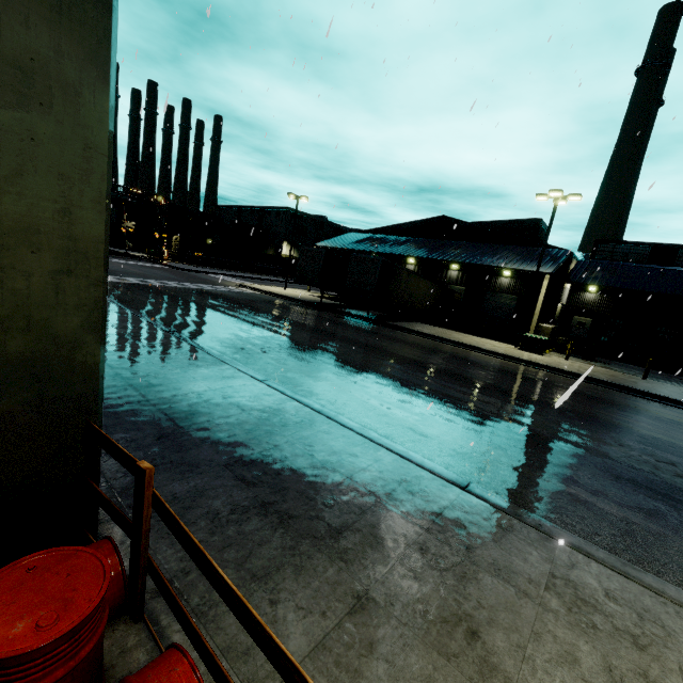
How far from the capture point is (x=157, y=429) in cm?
532

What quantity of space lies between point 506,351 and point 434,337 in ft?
13.9

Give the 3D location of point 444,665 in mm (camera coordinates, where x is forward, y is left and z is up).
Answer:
(2691, -812, -2553)

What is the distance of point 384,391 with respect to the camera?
393 inches

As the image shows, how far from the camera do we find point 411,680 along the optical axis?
100 inches

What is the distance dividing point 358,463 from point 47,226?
15.3 feet

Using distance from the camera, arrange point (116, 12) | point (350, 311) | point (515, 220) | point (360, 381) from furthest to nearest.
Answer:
point (515, 220), point (350, 311), point (360, 381), point (116, 12)

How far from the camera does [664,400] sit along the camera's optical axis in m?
15.2

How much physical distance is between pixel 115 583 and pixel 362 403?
6503 mm

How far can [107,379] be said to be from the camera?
22.4 ft

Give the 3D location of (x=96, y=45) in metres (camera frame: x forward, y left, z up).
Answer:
(2.41, 1.73, 2.09)

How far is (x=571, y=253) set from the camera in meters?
28.4

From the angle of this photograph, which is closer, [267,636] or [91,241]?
[267,636]

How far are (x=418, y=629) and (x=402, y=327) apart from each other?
68.8 feet

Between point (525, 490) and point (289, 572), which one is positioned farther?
point (525, 490)

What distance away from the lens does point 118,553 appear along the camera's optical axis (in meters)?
2.66

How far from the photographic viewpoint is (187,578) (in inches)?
119

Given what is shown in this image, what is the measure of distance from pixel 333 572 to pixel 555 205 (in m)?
24.8

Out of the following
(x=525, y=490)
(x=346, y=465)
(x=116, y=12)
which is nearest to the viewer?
(x=116, y=12)

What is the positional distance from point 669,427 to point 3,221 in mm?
16563

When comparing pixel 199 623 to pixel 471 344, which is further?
pixel 471 344

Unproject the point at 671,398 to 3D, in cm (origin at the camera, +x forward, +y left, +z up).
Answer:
(1502, -1453, -251)

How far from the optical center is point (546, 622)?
322cm
